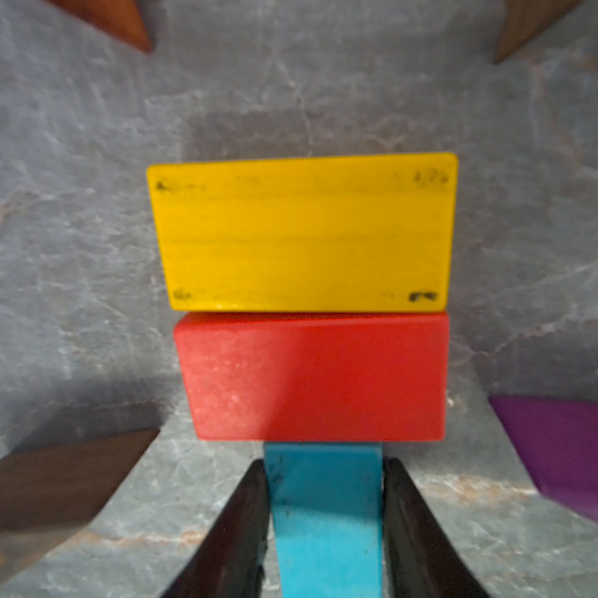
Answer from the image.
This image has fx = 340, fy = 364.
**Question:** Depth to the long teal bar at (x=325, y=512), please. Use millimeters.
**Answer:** Around 87 mm.

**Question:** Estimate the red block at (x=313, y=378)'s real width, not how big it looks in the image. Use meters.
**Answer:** It measures about 0.029 m.

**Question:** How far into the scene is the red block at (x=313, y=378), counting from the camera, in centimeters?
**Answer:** 7.5 cm or so.

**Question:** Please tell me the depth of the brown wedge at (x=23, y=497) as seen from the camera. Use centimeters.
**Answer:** That's 9.0 cm.

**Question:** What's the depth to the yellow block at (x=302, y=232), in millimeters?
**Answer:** Around 68 mm.

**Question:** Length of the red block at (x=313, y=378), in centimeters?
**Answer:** Around 6.0 cm long.

